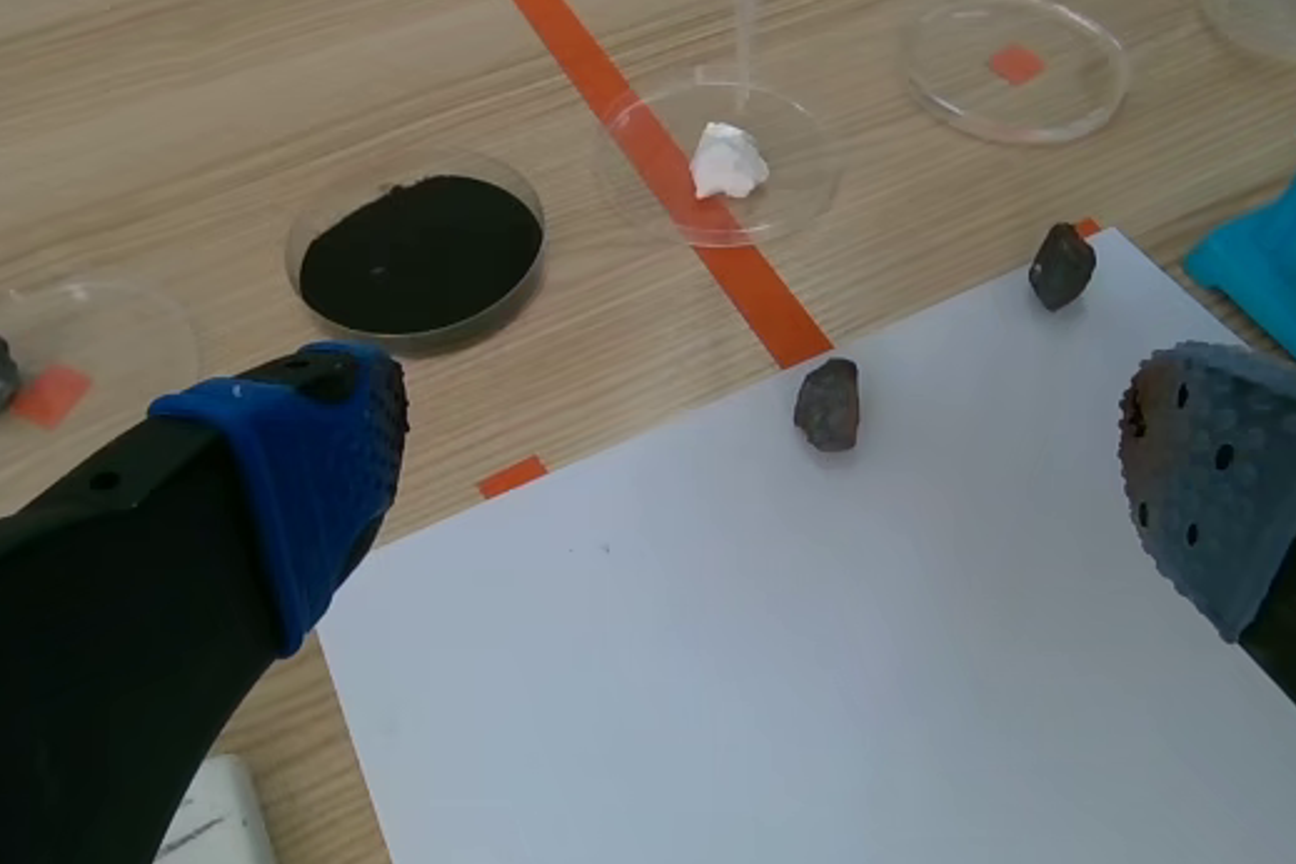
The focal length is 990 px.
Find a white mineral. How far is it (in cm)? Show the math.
Location: (732, 161)
Endpoints: (690, 161), (765, 161)
Size in the image = 765 − 690 = 75 px
Physical size ≈ 2.8 cm
Depth = focal length × physical size / size in the image = 990 × 2.8 / 75 = 37.0 cm
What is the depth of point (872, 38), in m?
0.42
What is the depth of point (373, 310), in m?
0.33
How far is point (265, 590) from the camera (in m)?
0.09
